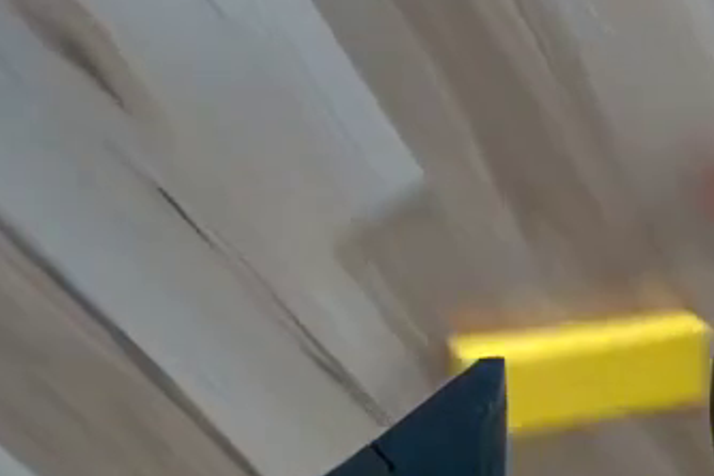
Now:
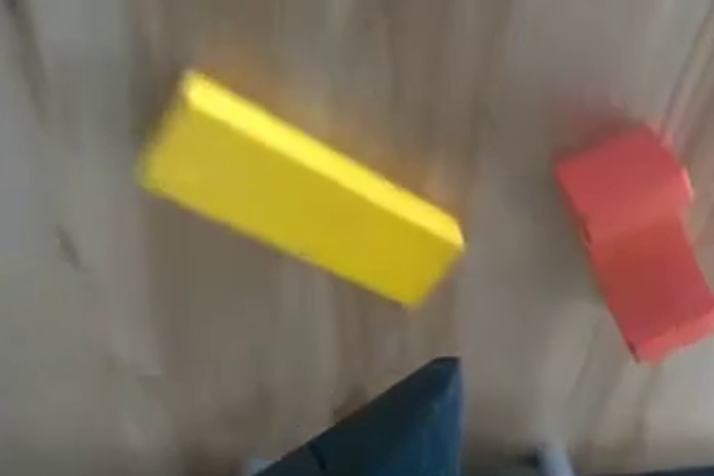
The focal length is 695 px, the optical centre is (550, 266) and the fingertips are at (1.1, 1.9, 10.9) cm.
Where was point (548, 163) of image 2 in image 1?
out of view
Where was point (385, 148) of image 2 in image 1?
[601, 296]
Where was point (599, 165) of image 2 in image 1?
out of view
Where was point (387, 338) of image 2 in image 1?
[703, 436]
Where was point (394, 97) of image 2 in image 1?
[582, 260]
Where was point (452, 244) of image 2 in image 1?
[699, 332]
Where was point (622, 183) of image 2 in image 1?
out of view
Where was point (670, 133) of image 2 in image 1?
out of view
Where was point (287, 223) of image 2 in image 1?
[593, 399]
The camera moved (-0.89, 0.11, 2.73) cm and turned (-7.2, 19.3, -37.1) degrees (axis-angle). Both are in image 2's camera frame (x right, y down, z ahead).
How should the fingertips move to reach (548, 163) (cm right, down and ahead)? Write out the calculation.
In image 1: out of view, so can't triangulate
Depth by eye: about 19.5 cm
Right of the camera = (x - centre x) * depth / focal length = (548 - 550) * 19.5 / 695 = -0.1 cm
Down from the camera = (y - centre y) * depth / focal length = (163 - 266) * 19.5 / 695 = -2.9 cm
From the fingertips = (right, down, depth) - fingertips = (-0.1, -2.9, 19.5) - (1.1, 1.9, 10.9) = (-1.2, -4.8, 8.6) cm
Between the fingers? no
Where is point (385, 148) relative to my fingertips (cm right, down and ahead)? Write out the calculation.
In image 1: (601, 296)
Lens distortion: small, but the parallax is too slight for a reliable depth
Depth by eye: about 18.0 cm
Right of the camera = (x - centre x) * depth / focal length = (385 - 550) * 18.0 / 695 = -4.3 cm
Down from the camera = (y - centre y) * depth / focal length = (148 - 266) * 18.0 / 695 = -3.1 cm
From the fingertips = (right, down, depth) - fingertips = (-4.3, -3.1, 18.0) - (1.1, 1.9, 10.9) = (-5.4, -5.0, 7.1) cm
Between the fingers? no
